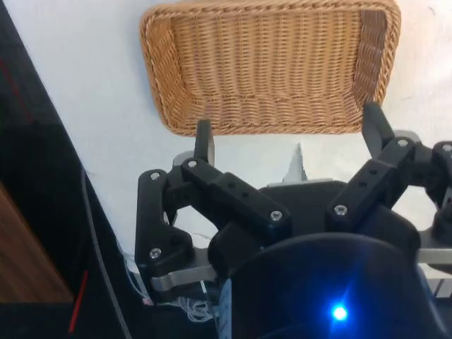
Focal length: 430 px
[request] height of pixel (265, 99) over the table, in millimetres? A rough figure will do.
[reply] 16 millimeters
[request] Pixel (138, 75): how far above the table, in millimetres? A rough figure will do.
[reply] 0 millimeters
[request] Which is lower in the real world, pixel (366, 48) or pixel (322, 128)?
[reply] pixel (366, 48)
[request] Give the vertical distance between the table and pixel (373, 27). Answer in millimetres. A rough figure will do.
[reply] 33 millimeters
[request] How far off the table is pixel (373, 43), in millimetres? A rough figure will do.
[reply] 37 millimeters
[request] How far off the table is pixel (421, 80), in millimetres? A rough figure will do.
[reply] 0 millimeters
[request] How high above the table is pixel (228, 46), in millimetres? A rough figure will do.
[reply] 16 millimeters
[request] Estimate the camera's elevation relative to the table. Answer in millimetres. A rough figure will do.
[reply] 532 millimeters
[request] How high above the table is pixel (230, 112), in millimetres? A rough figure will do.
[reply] 31 millimeters
